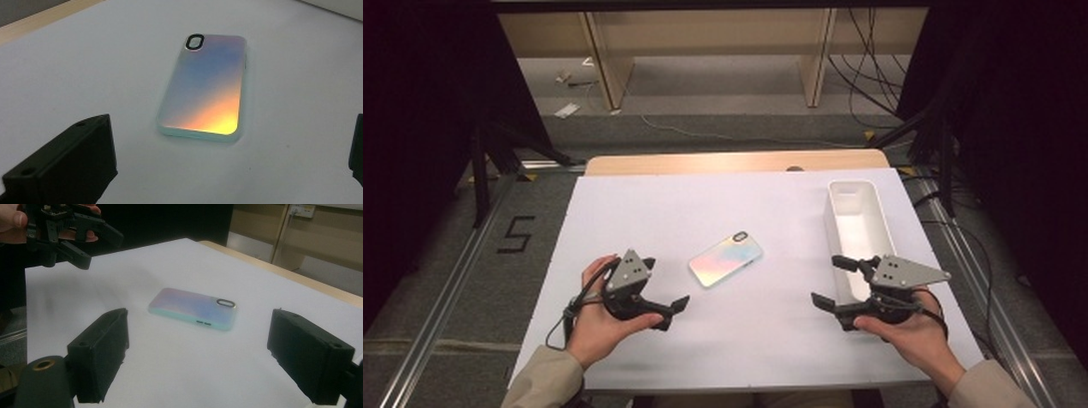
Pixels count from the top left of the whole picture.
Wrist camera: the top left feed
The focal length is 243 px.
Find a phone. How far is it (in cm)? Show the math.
Location: (205, 86)
Edge pixels: (169, 82), (242, 90)
Span in the image = √((242 - 169)² + (90 - 82)²) = 73 px
Physical span ≈ 7.6 cm
Distance = focal length · physical span / span in the image = 243 · 7.6 / 73 = 25.3 cm
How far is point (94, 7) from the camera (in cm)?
37.3
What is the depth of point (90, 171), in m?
0.072
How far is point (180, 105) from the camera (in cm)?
23.2
